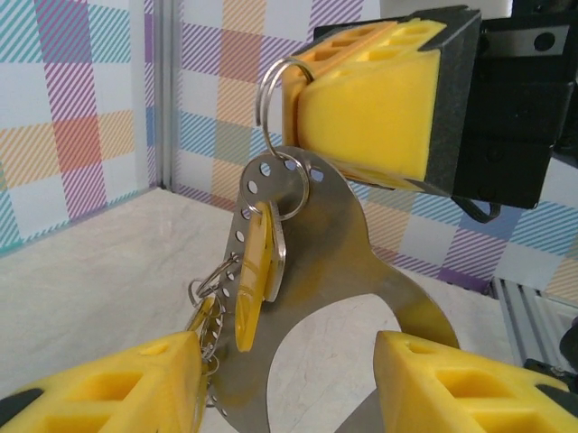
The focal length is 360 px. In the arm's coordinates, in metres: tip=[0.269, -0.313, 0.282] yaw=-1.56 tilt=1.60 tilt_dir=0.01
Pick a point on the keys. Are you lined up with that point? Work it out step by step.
Keys: at (248, 294)
Spot straight below the gripper: below the image
Gap right in the image ~ -0.012 m
Gap up in the image ~ 0.010 m
Image right, in the arm's axes = (cos(yaw), sin(yaw)) = (cos(-1.56), sin(-1.56)) = (0.011, -1.000)
Image up, in the arm's axes = (-sin(yaw), cos(yaw)) = (1.000, 0.011)
Move = gap right * image right + gap up * image up = -0.012 * (0.011, -1.000) + 0.010 * (1.000, 0.011) = (0.010, 0.012) m
Goal = tip + move = (0.269, -0.313) + (0.010, 0.012) = (0.279, -0.301) m
Distance to move = sqrt(0.010**2 + 0.012**2) = 0.016 m
Lined up (within 0.02 m)? 0.016 < 0.02, so yes
